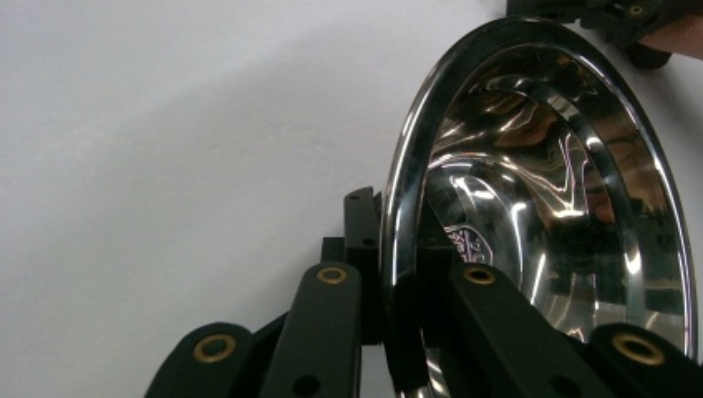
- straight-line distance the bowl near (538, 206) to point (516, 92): 57 millimetres.
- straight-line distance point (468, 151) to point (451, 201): 22 millimetres.
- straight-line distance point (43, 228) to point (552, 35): 172 millimetres.
